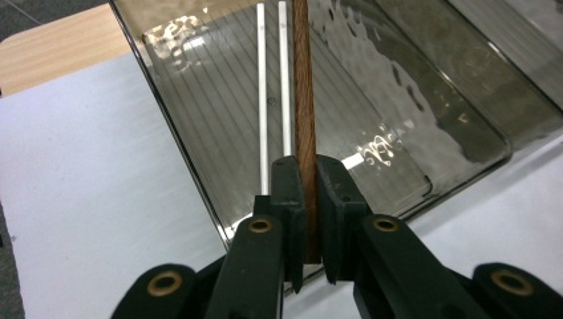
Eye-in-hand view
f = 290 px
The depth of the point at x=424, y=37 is 21.6 cm.
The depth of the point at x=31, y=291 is 19.1 cm.
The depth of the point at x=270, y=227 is 7.0 cm.
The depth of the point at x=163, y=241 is 20.4 cm.
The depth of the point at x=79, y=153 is 22.8 cm.
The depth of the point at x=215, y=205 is 21.2 cm.
